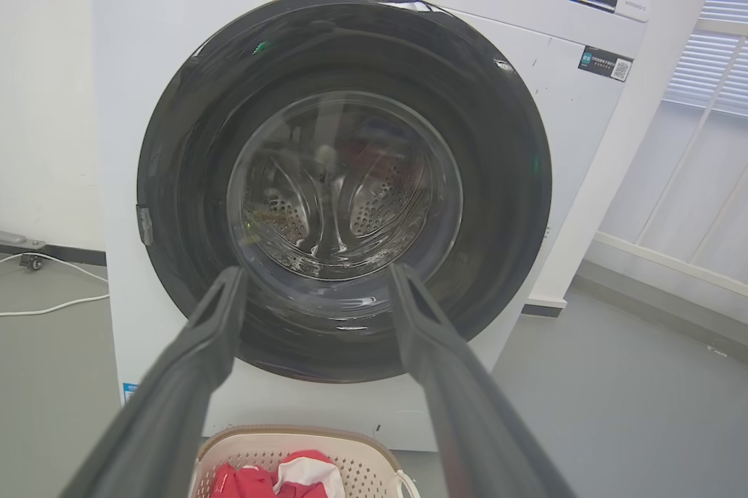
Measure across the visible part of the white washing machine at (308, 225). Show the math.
Physical size: about 60.3 cm
Edges: (105, 225), (560, 225)
Size in pixels = 560 - 105 = 455 px
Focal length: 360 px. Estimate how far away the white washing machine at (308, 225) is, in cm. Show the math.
Depth = focal length * physical size / size in pixels = 360 * 60.3 / 455 = 47.7 cm
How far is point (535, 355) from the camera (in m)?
1.091
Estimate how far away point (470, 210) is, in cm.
44.3
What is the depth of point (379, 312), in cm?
51.7
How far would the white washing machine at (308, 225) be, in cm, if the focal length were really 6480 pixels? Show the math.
Depth = focal length * physical size / size in pixels = 6480 * 60.3 / 455 = 858.8 cm
